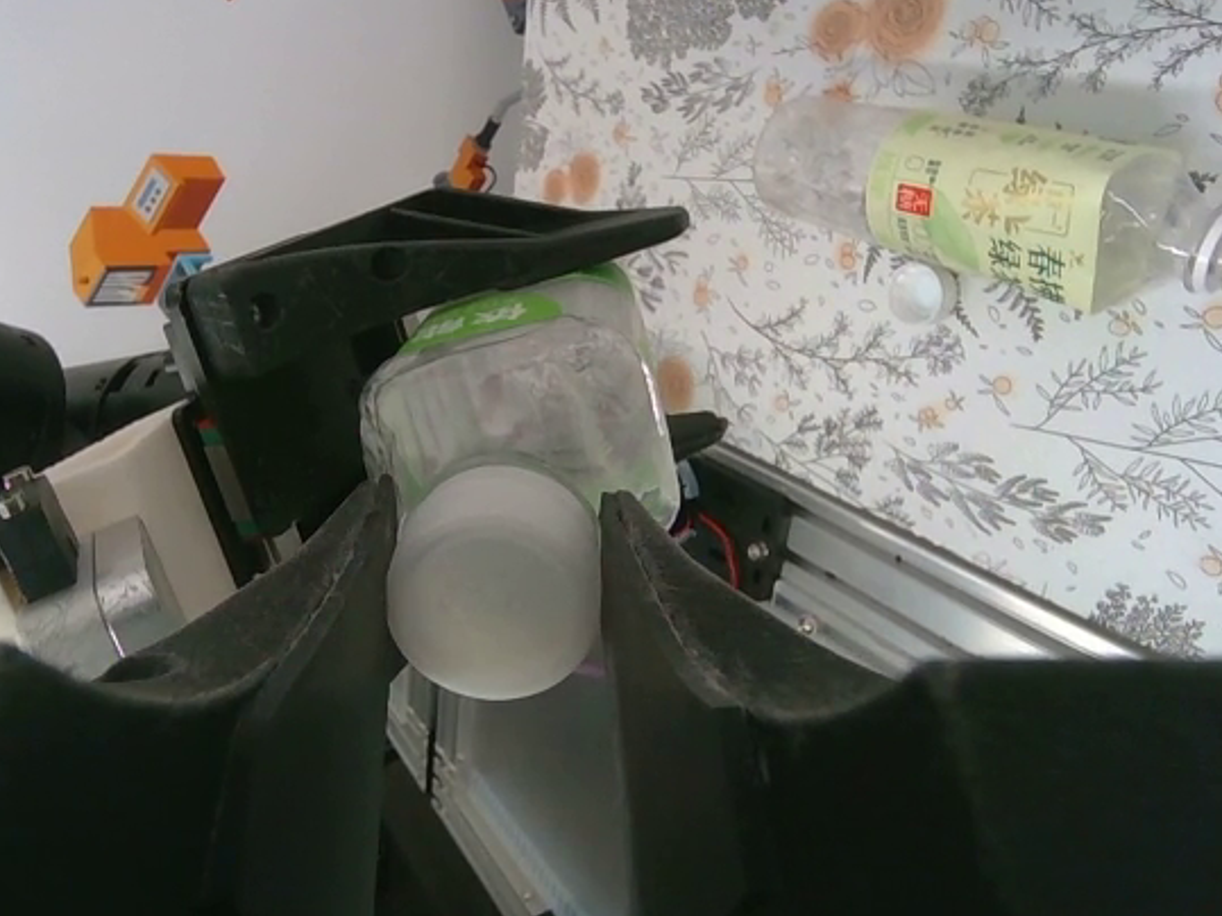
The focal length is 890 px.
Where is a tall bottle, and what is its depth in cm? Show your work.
Location: (1084, 221)
Edge pixels: (985, 272), (1008, 125)
Size in the image = √((1008 - 985)² + (272 - 125)²) = 149 px
Physical size ≈ 5.9 cm
Distance = focal length × physical size / size in the image = 890 × 5.9 / 149 = 35.2 cm
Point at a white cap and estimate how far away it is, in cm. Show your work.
Location: (495, 563)
Edge pixels: (494, 465), (494, 699)
Size in the image = 699 - 465 = 234 px
Physical size ≈ 3.5 cm
Distance = focal length × physical size / size in the image = 890 × 3.5 / 234 = 13.3 cm
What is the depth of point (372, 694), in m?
0.110
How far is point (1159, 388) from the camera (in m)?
0.354
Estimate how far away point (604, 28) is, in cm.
64.3
